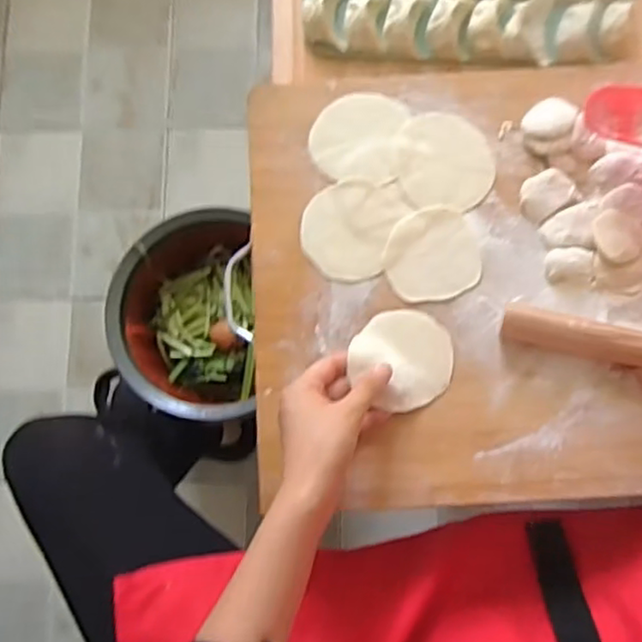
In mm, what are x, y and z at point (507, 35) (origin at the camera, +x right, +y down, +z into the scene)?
(155, -234, 537)

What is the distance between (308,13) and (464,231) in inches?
8.81

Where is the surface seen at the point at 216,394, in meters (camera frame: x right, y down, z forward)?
(-0.139, 0.101, 0.902)

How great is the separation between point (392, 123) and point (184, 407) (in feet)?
1.442

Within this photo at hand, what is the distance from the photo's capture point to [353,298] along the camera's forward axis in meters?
0.514

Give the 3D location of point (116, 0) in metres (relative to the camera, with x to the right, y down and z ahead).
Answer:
(-0.361, -0.573, 1.262)

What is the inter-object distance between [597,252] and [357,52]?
266mm

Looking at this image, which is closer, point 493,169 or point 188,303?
point 493,169

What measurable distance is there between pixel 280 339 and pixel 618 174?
0.963 feet

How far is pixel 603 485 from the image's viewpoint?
462 mm

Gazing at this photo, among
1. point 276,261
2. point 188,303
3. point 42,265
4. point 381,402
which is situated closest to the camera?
point 381,402

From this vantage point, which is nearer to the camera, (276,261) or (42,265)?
(276,261)

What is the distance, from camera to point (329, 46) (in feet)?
1.884

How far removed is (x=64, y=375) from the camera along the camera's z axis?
3.887 feet

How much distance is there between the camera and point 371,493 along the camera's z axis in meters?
0.481

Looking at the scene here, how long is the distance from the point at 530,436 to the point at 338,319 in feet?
0.568

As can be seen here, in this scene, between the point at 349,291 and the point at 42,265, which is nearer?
the point at 349,291

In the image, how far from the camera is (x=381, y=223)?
52.0cm

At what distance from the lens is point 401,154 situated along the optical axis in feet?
1.731

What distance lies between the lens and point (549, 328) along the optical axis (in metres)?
0.465

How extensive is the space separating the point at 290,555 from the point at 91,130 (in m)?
1.035

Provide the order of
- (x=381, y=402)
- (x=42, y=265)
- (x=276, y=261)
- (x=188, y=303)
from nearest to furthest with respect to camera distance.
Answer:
1. (x=381, y=402)
2. (x=276, y=261)
3. (x=188, y=303)
4. (x=42, y=265)

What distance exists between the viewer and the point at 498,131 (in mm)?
524
